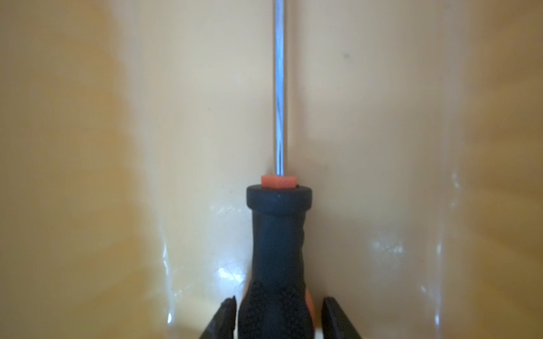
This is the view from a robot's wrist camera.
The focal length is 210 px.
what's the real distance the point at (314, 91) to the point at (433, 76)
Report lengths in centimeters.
My estimate is 4.4 centimeters.
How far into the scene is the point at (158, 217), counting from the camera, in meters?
The camera is 0.113 meters from the point at (158, 217).
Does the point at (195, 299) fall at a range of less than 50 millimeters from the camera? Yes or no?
No
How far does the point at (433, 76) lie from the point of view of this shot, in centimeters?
It's 8.0 centimeters away.
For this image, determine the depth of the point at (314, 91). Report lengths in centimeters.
Somewhere near 9.1 centimeters.
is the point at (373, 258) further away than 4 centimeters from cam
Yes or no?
Yes
